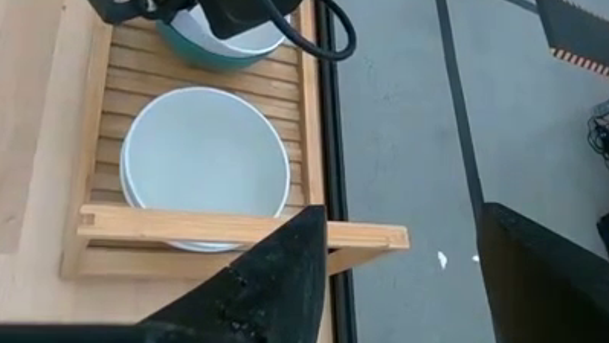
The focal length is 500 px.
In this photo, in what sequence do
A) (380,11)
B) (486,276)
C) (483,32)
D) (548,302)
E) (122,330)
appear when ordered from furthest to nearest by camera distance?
1. (483,32)
2. (380,11)
3. (486,276)
4. (548,302)
5. (122,330)

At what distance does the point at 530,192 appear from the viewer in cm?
206.9

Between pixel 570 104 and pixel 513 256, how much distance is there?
275.3cm

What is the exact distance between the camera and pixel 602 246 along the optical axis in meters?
2.178

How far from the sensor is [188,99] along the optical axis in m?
0.469

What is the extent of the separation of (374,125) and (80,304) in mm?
1450

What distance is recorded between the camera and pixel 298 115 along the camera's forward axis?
605 millimetres

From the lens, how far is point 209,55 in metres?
0.507

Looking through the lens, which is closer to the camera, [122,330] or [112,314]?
[122,330]

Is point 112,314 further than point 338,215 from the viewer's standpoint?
No

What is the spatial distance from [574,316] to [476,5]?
8.483 ft

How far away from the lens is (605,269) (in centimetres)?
6.9

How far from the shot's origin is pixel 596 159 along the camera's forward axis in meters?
2.394

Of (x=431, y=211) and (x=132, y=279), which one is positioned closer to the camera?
(x=132, y=279)

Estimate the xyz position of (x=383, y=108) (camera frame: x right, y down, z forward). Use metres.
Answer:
(0.305, -0.238, 1.842)

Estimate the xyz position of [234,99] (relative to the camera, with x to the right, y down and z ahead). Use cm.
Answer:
(-6.7, -7.1, 48.9)

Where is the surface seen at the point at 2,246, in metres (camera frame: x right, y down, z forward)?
(-0.249, 0.061, 0.438)

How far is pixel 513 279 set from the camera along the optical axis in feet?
0.276

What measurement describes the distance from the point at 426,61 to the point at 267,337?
211.3 centimetres

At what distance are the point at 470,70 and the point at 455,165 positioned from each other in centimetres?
52.5

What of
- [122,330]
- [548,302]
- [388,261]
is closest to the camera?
[122,330]

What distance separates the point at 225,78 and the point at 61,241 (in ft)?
0.788

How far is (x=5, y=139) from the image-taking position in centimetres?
46.4
